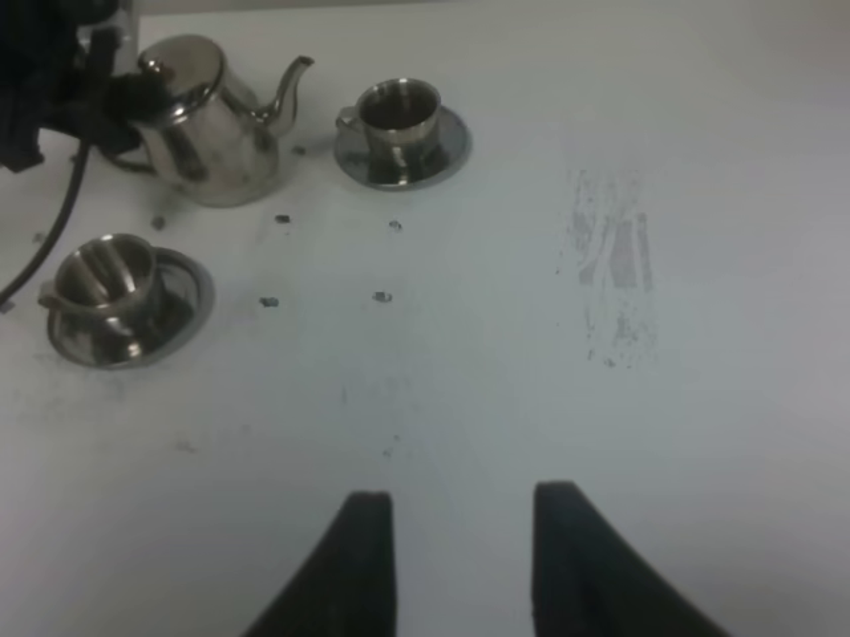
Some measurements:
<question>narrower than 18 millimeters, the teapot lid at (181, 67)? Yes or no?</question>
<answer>No.</answer>
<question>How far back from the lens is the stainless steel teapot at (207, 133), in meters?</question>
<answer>It's about 0.49 meters away.</answer>
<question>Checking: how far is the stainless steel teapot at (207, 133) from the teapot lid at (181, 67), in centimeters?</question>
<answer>About 4 centimeters.</answer>
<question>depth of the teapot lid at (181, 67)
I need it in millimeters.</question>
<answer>I'd estimate 483 millimeters.</answer>
